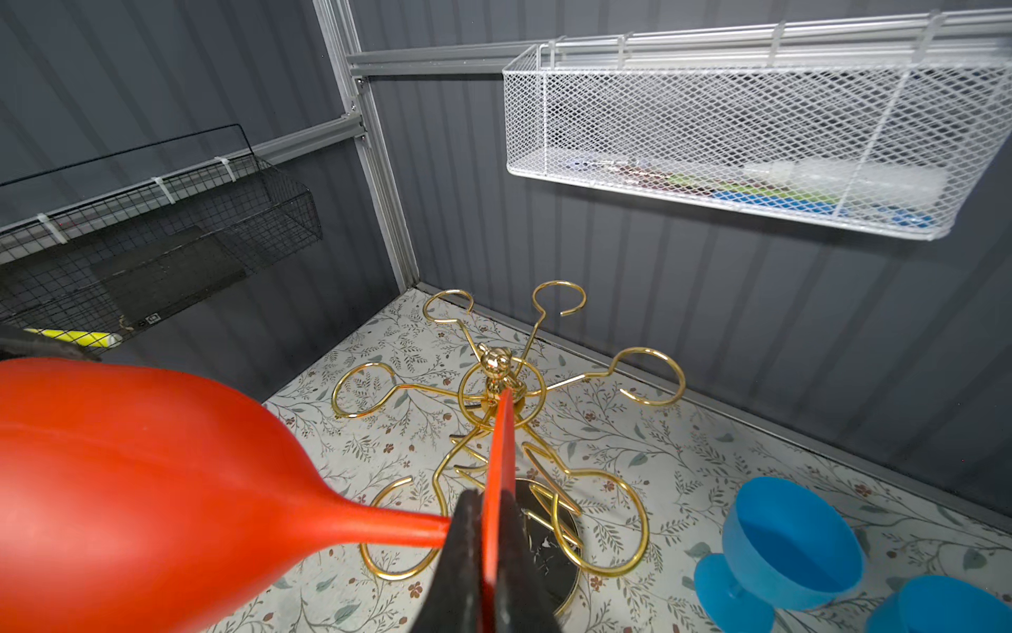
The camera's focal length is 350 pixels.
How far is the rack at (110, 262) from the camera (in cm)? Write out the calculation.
Actual size ≈ 19.0 cm
Edge pixels: (131, 186), (174, 313)
Size in pixels = √((174 − 131)² + (313 − 186)²) = 134 px
Distance from the camera = focal length × actual size ÷ size in pixels = 350 × 19.0 ÷ 134 = 49.6 cm
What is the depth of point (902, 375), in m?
0.423
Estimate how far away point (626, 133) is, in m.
0.381
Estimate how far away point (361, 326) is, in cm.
82.6
